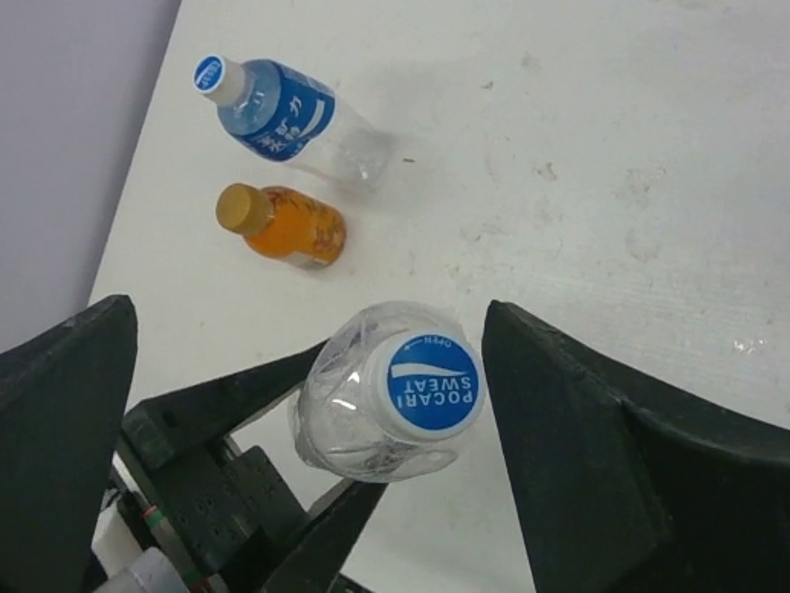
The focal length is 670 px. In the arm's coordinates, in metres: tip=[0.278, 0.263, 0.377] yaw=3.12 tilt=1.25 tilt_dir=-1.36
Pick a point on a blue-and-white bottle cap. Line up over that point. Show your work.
Blue-and-white bottle cap: at (427, 382)
Spot straight below the gripper: (642, 388)
Gap right in the image ≈ 0.008 m, ignoring height (the point only appears left of the landing spot because of the viewpoint)
Gap up in the image ≈ -0.015 m
Image right, in the arm's axes = (cos(yaw), sin(yaw)) = (cos(3.12), sin(3.12)) = (-1.000, 0.022)
Image up, in the arm's axes = (-sin(yaw), cos(yaw)) = (-0.022, -1.000)
Move = gap right · image right + gap up · image up = 0.008 · (-1.000, 0.022) + (-0.015) · (-0.022, -1.000) = (-0.008, 0.015) m
Goal = tip + move = (0.278, 0.263) + (-0.008, 0.015) = (0.270, 0.278) m
Distance to move = √((-0.008)² + 0.015²) = 0.017 m
Lined up before the move (within 0.02 m)? 0.017 < 0.02, so yes
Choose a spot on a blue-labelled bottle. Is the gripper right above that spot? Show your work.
Blue-labelled bottle: at (283, 112)
Spot straight below the gripper: (642, 388)
Gap right in the image ≈ -0.187 m
Gap up in the image ≈ 0.197 m
Image right, in the arm's axes = (cos(yaw), sin(yaw)) = (cos(3.12), sin(3.12)) = (-1.000, 0.022)
Image up, in the arm's axes = (-sin(yaw), cos(yaw)) = (-0.022, -1.000)
Move = gap right · image right + gap up · image up = -0.187 · (-1.000, 0.022) + 0.197 · (-0.022, -1.000) = (0.183, -0.201) m
Goal = tip + move = (0.278, 0.263) + (0.183, -0.201) = (0.461, 0.062) m
Distance to move = √(0.183² + (-0.201)²) = 0.272 m
Lined up (within 0.02 m)? 0.272 ≥ 0.02, so no
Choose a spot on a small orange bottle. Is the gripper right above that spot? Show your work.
Small orange bottle: at (291, 230)
Spot straight below the gripper: (642, 388)
Gap right in the image ≈ -0.241 m
Gap up in the image ≈ 0.137 m
Image right, in the arm's axes = (cos(yaw), sin(yaw)) = (cos(3.12), sin(3.12)) = (-1.000, 0.022)
Image up, in the arm's axes = (-sin(yaw), cos(yaw)) = (-0.022, -1.000)
Move = gap right · image right + gap up · image up = -0.241 · (-1.000, 0.022) + 0.137 · (-0.022, -1.000) = (0.238, -0.142) m
Goal = tip + move = (0.278, 0.263) + (0.238, -0.142) = (0.516, 0.121) m
Distance to move = √(0.238² + (-0.142)²) = 0.277 m
Lined up (within 0.02 m)? 0.277 ≥ 0.02, so no
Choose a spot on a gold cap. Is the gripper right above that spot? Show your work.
Gold cap: at (242, 202)
Spot straight below the gripper: (642, 388)
Gap right in the image ≈ -0.255 m
Gap up in the image ≈ 0.151 m
Image right, in the arm's axes = (cos(yaw), sin(yaw)) = (cos(3.12), sin(3.12)) = (-1.000, 0.022)
Image up, in the arm's axes = (-sin(yaw), cos(yaw)) = (-0.022, -1.000)
Move = gap right · image right + gap up · image up = -0.255 · (-1.000, 0.022) + 0.151 · (-0.022, -1.000) = (0.252, -0.157) m
Goal = tip + move = (0.278, 0.263) + (0.252, -0.157) = (0.530, 0.106) m
Distance to move = √(0.252² + (-0.157)²) = 0.297 m
Lined up (within 0.02 m)? 0.297 ≥ 0.02, so no
